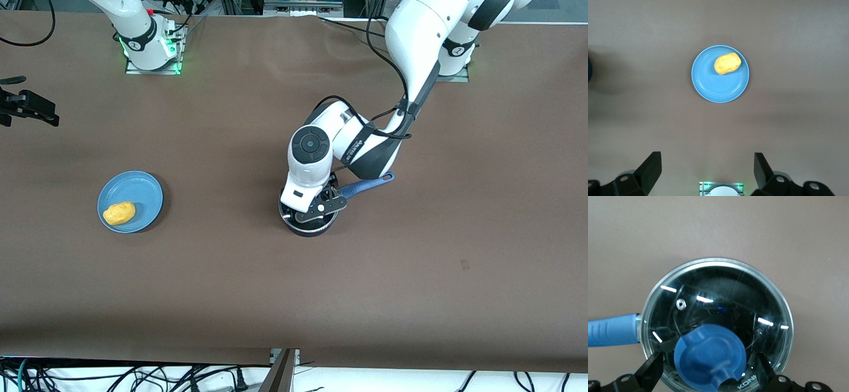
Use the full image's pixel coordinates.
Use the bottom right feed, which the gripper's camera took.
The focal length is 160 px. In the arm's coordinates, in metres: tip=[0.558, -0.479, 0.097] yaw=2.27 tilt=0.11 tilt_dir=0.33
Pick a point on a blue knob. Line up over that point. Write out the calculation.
Blue knob: at (709, 359)
Spot straight below the gripper: (709, 355)
Offset right in the image ~ 0.002 m
Offset up in the image ~ 0.012 m (as if seen from straight overhead; perspective puts the point's pixel below the landing spot)
Image right, in the arm's axes = (cos(yaw), sin(yaw)) = (cos(2.27), sin(2.27)) = (-0.644, 0.765)
Image up, in the arm's axes = (-sin(yaw), cos(yaw)) = (-0.765, -0.644)
Move = offset right * image right + offset up * image up = 0.002 * (-0.644, 0.765) + 0.012 * (-0.765, -0.644) = (-0.010, -0.006) m
New position = tip + move = (0.558, -0.479) + (-0.010, -0.006) = (0.548, -0.485) m
Length of the move = sqrt((-0.010)**2 + (-0.006)**2) = 0.012 m
Lined up already (within 0.02 m)? 0.012 < 0.02, so yes
